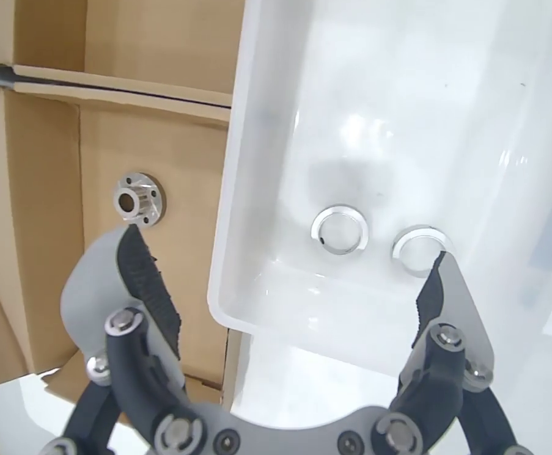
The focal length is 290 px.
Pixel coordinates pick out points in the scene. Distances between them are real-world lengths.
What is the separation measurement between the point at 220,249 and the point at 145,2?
241 mm

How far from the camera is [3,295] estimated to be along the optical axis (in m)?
0.37

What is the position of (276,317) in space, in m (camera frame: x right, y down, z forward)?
(0.001, 0.067, 0.215)

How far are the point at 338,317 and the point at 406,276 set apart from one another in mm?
72

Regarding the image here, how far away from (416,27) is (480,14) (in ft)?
0.15

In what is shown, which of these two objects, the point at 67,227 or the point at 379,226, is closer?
the point at 379,226

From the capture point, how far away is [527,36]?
194mm

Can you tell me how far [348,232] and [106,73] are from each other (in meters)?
0.28

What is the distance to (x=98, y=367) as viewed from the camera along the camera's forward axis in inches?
3.02

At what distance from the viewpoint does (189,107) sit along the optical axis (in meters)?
0.20

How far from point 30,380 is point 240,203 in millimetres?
525

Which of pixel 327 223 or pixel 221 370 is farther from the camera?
pixel 221 370

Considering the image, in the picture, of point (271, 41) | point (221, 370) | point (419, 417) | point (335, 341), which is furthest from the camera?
point (221, 370)

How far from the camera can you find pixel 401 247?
0.24 m

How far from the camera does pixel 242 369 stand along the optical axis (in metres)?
0.32

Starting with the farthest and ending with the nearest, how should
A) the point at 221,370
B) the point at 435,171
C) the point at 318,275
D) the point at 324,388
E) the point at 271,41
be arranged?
the point at 221,370 → the point at 324,388 → the point at 318,275 → the point at 435,171 → the point at 271,41

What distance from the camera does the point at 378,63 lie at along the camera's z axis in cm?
22.3

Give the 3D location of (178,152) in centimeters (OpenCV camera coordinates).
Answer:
(-9.2, -7.1, 28.4)

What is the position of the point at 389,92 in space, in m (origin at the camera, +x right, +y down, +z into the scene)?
(0.088, -0.105, 0.225)

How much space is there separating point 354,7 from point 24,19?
0.880 feet

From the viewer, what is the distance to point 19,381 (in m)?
0.46

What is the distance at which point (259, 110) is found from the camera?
0.602 feet

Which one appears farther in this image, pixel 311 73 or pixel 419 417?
pixel 311 73
